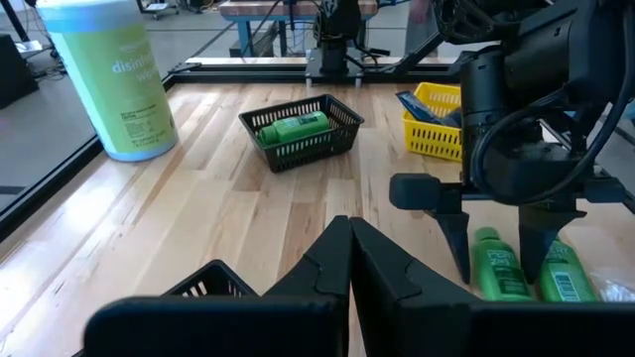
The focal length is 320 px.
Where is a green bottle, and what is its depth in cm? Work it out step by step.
Pixel: (501, 283)
Edges: (476, 275), (517, 260)
Span in pixels = √((517 − 476)² + (275 − 260)²) = 44 px
True span ≈ 4.0 cm
Depth = focal length × true span / span in pixels = 320 × 4.0 / 44 = 29.1 cm
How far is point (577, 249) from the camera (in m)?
0.33
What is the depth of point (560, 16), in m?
0.21
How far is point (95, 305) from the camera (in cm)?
29.4
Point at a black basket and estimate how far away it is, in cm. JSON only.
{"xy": [324, 144], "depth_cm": 45.0}
